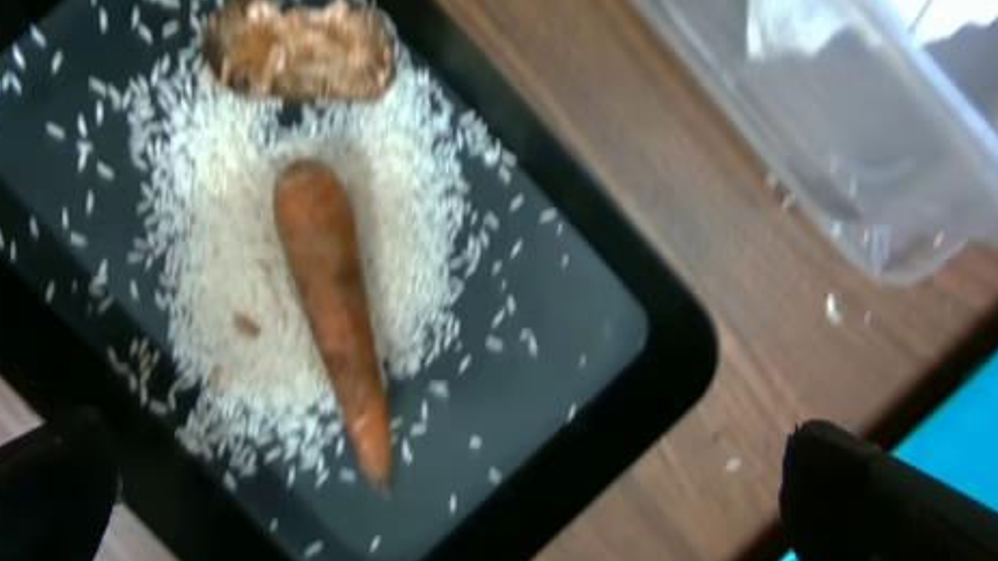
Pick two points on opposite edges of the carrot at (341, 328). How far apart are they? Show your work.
Real span ≈ 13.0 cm
Edges: (300, 160), (382, 491)
Apparent span = √((382 - 300)² + (491 - 160)²) = 341 px
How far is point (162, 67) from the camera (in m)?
0.260
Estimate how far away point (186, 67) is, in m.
0.261
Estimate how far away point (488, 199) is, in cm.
27.2
